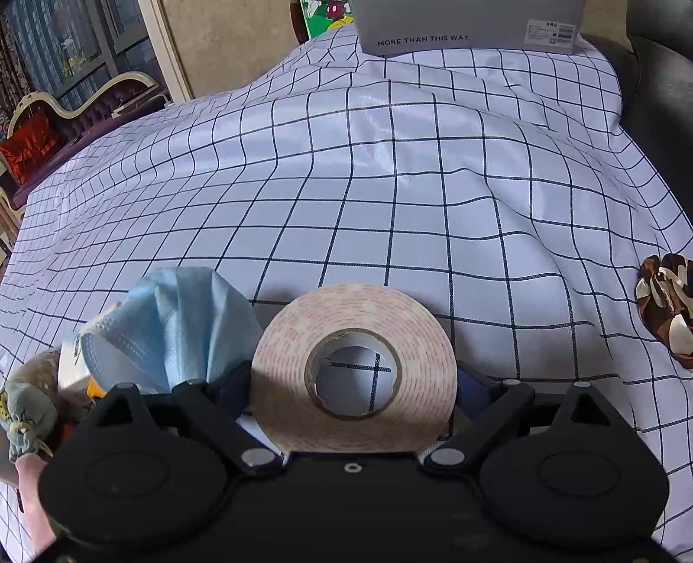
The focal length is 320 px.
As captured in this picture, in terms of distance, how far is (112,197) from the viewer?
37.6 centimetres

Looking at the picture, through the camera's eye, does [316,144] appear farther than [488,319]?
Yes

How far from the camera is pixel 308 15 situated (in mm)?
518

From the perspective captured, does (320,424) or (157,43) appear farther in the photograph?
(157,43)

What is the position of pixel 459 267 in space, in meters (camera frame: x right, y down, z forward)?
(0.067, -0.012, 0.201)

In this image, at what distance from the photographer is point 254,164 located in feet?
1.023

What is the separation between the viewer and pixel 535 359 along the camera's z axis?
0.160 metres

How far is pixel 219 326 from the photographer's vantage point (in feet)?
0.385

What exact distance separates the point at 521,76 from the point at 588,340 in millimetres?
354

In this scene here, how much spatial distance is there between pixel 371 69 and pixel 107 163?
44.0 cm

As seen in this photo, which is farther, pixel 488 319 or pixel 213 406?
pixel 488 319

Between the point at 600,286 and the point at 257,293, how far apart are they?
0.245m

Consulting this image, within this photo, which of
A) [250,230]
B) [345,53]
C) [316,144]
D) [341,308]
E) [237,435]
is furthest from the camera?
[345,53]

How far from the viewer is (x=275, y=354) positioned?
123mm

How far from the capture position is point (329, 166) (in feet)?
0.933

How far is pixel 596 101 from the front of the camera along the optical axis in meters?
0.299

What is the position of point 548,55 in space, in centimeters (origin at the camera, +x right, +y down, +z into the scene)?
(26.8, -32.0, 30.4)

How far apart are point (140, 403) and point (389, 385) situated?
118mm

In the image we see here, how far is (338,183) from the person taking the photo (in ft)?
0.881

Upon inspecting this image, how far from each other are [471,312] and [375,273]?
0.209 ft

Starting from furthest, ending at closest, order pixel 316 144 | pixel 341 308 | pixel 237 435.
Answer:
pixel 316 144
pixel 341 308
pixel 237 435

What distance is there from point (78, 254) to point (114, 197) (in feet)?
0.372

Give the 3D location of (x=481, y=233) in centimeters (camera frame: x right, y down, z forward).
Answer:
(9.0, -3.7, 21.6)
